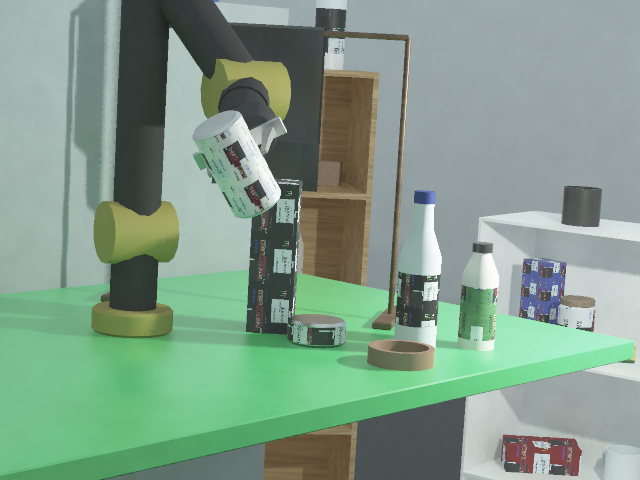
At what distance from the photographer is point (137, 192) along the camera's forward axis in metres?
1.989

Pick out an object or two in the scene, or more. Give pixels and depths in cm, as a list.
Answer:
- bottle (478, 300): 203.9 cm

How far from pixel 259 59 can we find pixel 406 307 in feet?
1.648

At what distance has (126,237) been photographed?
1977 mm

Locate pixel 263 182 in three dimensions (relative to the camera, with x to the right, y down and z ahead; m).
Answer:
(-0.069, -0.070, 1.722)

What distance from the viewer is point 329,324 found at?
78.79 inches

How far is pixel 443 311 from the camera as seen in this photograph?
235.8cm

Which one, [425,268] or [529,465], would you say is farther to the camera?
[529,465]

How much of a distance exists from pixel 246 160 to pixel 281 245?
379 millimetres

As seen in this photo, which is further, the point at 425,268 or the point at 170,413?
the point at 425,268

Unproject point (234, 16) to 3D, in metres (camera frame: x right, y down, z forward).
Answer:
(-0.157, -0.410, 2.578)

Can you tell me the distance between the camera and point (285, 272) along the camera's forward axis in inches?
81.54

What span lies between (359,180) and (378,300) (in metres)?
1.071

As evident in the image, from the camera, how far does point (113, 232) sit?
6.482ft

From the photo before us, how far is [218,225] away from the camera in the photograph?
2.618m

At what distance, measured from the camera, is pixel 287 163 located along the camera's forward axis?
225.9cm

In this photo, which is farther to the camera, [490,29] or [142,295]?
[490,29]

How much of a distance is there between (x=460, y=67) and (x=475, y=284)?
408.9 centimetres
